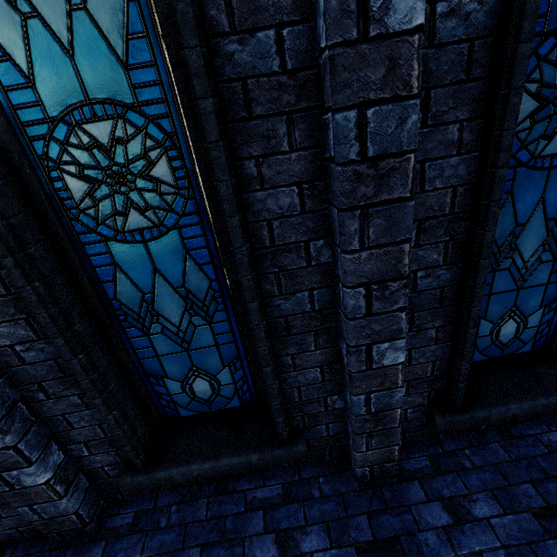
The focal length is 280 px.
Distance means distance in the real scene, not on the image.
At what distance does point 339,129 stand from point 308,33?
0.53 meters

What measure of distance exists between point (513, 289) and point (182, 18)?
3101 mm

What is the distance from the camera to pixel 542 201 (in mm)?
2162

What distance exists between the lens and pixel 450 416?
2.59m

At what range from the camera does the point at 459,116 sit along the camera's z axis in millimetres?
1629

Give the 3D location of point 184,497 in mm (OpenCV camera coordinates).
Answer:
(-958, 2241, 2852)

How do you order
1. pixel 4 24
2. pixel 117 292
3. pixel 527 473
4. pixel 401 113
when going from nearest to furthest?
pixel 401 113 < pixel 4 24 < pixel 117 292 < pixel 527 473

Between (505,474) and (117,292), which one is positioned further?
(505,474)

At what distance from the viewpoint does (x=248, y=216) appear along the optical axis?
1.77 metres

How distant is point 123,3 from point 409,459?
164 inches

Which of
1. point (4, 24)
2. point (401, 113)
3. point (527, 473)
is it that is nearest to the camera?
point (401, 113)

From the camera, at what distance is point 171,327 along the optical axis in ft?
7.72

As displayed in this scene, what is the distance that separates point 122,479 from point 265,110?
3247 mm

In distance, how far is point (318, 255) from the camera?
76.0 inches

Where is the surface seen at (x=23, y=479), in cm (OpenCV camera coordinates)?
(-206, 163, 226)

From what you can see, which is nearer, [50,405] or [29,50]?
[29,50]

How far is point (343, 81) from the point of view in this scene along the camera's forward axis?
4.18ft

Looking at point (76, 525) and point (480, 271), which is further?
point (76, 525)

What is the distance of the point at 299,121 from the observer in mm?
1566

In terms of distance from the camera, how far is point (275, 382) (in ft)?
7.41

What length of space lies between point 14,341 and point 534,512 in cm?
433

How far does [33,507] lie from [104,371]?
1489 millimetres

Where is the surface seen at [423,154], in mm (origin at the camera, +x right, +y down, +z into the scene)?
(887, -759, 1704)
